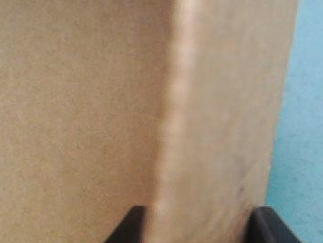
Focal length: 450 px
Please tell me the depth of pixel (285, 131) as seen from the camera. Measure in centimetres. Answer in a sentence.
The distance from the camera to pixel (285, 131) is 24.8 centimetres.
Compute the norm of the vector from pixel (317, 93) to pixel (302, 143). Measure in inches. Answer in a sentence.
Measured point to point, pixel (317, 93) and pixel (302, 143) are 1.1 inches apart.
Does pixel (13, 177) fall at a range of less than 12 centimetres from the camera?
no
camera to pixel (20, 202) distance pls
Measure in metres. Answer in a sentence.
Seen from the camera, pixel (20, 202) lies at a depth of 0.177 metres.
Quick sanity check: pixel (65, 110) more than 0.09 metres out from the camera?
yes
